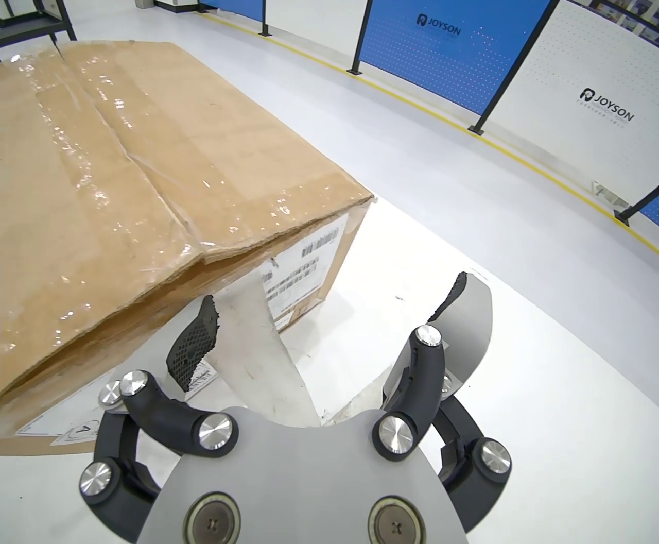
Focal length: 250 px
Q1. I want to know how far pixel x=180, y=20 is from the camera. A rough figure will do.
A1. Its depth is about 288 centimetres.

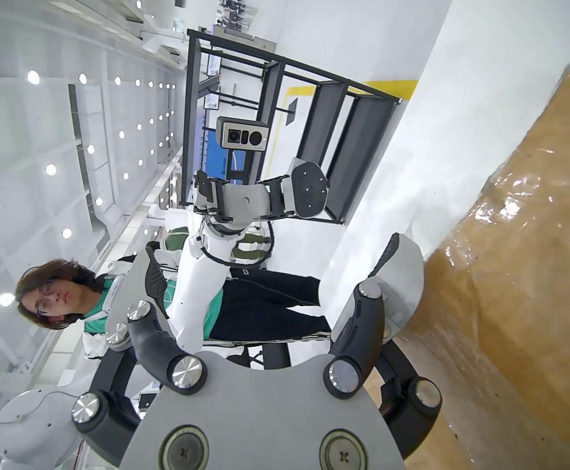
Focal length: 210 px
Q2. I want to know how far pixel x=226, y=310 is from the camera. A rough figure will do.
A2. Its depth is about 95 centimetres.

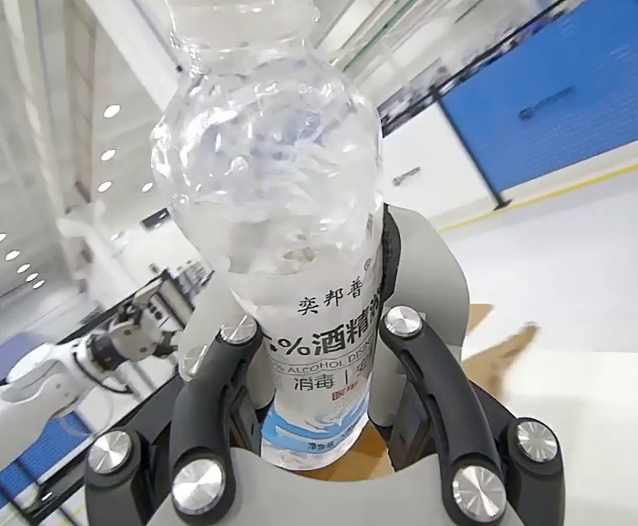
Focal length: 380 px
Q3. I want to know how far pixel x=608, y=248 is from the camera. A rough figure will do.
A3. Its depth is about 175 centimetres.

